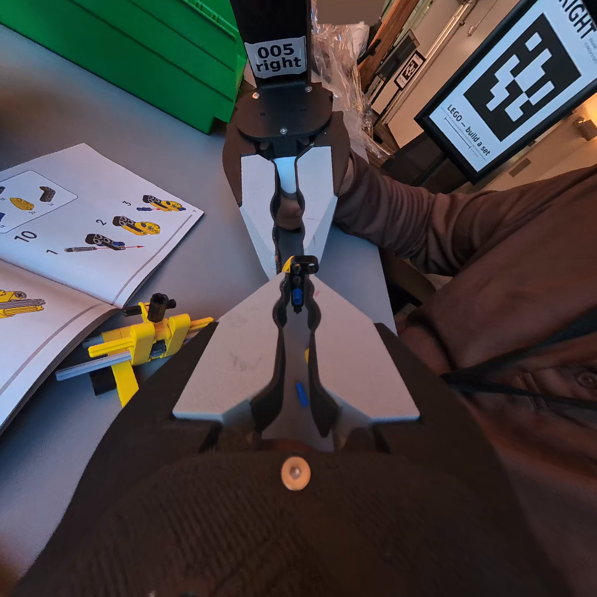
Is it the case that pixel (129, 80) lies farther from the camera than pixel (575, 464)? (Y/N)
Y.
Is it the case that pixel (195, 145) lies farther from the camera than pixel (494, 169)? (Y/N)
N.
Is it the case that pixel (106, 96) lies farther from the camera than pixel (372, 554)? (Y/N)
Y.
